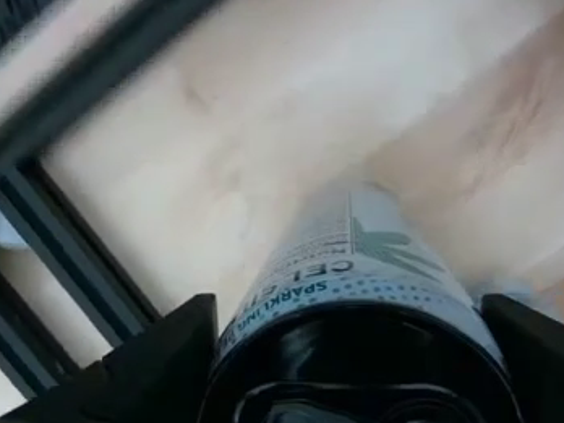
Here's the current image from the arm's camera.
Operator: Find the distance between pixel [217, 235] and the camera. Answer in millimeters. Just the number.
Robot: 248
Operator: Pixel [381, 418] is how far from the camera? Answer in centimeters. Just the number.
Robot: 8
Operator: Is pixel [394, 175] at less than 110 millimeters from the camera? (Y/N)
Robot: N.
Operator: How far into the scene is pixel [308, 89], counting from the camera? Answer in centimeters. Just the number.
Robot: 24
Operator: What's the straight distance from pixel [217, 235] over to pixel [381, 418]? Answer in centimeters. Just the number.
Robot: 17
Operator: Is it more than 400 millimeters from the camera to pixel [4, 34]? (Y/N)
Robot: Y.
